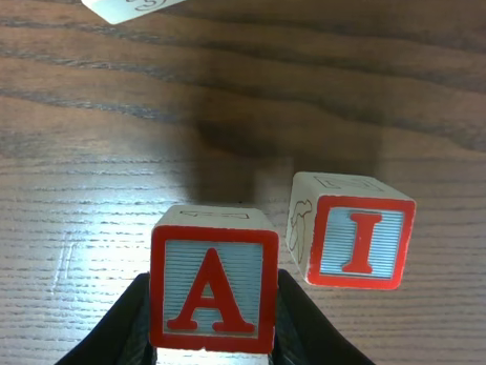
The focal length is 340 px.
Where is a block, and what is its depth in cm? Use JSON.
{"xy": [213, 286], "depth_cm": 8.0}
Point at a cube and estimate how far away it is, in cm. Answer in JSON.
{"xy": [106, 3], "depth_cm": 9.5}
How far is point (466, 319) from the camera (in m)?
0.14
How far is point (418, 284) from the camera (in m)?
0.14
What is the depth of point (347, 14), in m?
0.12
